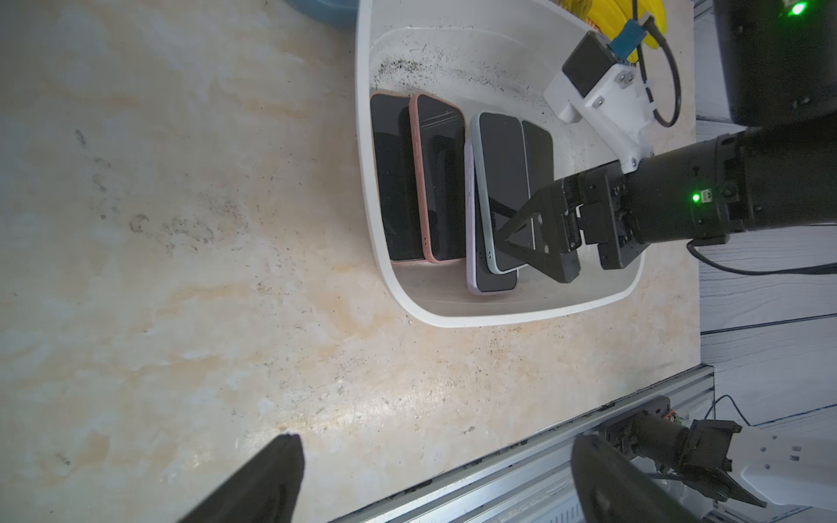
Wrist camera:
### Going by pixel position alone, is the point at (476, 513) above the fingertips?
No.

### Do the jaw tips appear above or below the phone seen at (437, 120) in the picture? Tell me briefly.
The jaw tips appear below the phone seen at (437, 120) in the picture.

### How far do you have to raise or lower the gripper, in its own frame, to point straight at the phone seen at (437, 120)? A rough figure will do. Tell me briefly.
Shift 0.08 meters up to line up.

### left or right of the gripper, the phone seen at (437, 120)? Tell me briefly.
Right, that's it.

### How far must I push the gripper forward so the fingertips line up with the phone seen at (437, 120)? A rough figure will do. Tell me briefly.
0.24 meters in the pointing direction.

